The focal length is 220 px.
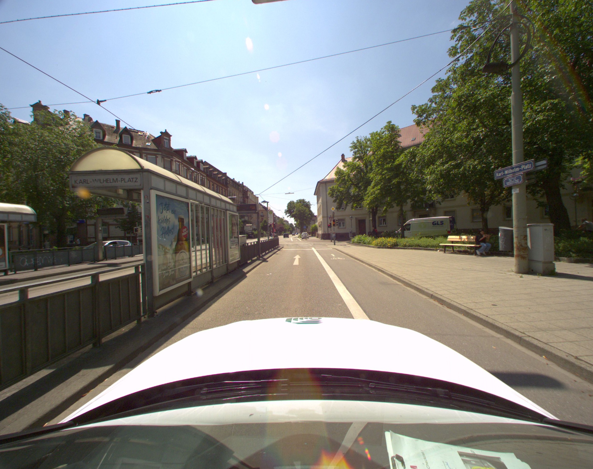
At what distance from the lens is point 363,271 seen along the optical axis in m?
8.41

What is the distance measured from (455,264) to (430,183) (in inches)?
180

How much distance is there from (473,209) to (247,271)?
1203 inches

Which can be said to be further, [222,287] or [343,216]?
[343,216]

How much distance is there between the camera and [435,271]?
24.0ft

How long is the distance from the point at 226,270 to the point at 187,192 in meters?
3.29

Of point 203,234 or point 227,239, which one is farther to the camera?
point 227,239

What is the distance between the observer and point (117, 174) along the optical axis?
3.86 metres

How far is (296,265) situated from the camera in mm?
10350

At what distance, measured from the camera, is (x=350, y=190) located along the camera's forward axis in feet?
125

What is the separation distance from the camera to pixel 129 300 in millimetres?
3441

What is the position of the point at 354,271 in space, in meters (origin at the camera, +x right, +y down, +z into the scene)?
(2.11, 1.46, 8.63)

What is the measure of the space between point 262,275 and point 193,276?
123 inches

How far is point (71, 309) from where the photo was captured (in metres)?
2.53

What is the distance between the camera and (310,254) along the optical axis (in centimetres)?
1621

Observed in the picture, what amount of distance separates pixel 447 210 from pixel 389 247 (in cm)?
2014

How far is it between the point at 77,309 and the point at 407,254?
12348 millimetres

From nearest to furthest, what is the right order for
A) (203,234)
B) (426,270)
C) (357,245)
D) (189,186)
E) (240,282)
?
(189,186) → (203,234) → (240,282) → (426,270) → (357,245)

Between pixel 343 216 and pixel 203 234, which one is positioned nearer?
pixel 203 234

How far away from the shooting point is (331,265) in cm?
1010

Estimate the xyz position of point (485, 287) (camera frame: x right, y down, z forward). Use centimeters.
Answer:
(435, 126, 522)

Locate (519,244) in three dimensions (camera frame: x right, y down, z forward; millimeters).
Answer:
(6075, 313, 6152)

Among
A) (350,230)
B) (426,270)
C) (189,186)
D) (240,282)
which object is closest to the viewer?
(189,186)
